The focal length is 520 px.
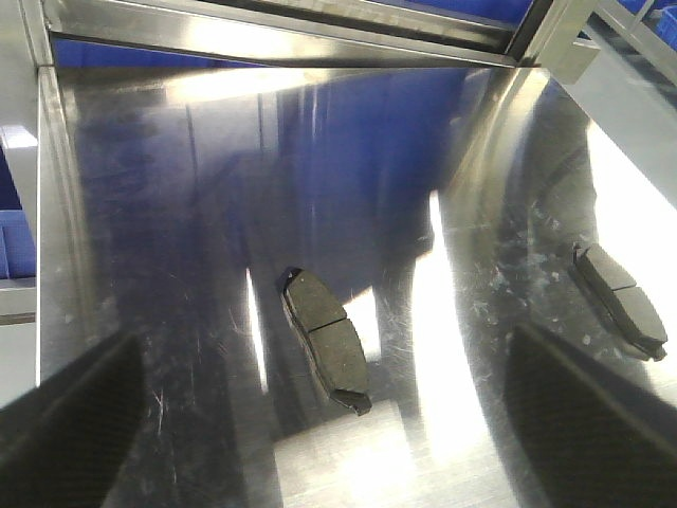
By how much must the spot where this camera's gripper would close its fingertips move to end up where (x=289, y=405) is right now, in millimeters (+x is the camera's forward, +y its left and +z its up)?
(207, 24, -79)

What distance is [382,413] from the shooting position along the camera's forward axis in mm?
338

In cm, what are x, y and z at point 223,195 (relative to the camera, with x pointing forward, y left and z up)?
(43.8, 8.7, 3.1)

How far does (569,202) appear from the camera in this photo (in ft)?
1.740

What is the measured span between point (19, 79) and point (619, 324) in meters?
0.568

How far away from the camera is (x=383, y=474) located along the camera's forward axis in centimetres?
31.4

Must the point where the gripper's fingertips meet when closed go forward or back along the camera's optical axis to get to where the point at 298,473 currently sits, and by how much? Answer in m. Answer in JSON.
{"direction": "forward", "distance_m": 0.182}

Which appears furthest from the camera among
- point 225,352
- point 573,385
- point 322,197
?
point 322,197

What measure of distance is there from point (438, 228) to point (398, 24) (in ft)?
0.960

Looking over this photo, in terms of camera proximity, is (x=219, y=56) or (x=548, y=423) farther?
(x=219, y=56)

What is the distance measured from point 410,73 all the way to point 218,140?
0.903 feet

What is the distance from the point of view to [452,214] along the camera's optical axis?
48.4 centimetres

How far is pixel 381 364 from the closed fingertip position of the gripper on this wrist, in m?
0.253

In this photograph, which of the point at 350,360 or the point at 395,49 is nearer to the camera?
the point at 350,360

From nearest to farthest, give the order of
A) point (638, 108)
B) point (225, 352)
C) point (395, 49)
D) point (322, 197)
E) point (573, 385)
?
1. point (573, 385)
2. point (225, 352)
3. point (322, 197)
4. point (395, 49)
5. point (638, 108)

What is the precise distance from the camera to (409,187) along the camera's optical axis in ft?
1.636

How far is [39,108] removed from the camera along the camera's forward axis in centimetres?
46.1

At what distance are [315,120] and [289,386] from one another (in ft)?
0.964

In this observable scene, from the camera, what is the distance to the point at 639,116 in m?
2.118

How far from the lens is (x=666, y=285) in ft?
1.563

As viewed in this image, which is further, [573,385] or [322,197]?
[322,197]

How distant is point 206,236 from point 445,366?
0.668ft

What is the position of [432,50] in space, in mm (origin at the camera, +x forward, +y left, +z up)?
(651, -130, 227)

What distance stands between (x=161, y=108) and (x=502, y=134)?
14.45 inches

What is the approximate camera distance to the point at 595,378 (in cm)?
9.4

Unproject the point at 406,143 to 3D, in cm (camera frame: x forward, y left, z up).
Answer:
(54.3, -8.3, 9.3)

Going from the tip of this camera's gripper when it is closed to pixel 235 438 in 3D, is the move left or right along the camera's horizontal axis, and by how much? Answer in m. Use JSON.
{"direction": "left", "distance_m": 0.054}
